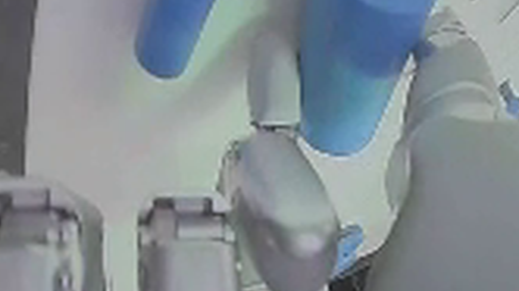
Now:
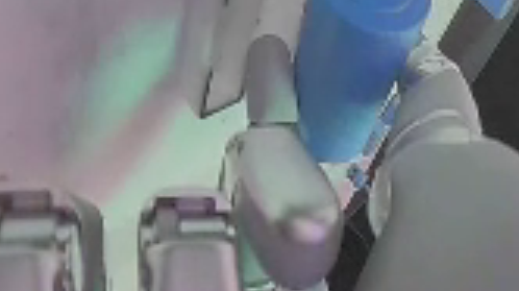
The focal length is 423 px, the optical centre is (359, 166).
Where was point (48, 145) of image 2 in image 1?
[276, 11]
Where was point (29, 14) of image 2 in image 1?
out of view
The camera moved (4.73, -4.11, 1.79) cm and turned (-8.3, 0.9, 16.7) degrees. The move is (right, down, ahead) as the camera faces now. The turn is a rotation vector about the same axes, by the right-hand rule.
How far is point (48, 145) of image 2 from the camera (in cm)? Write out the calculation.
Same point in image 1: (276, 11)
Lens distortion: too large to triangulate
Estimated depth: about 9.9 cm
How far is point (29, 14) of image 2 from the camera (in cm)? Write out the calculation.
Same point in image 1: out of view, so can't triangulate
Estimated depth: about 7.4 cm
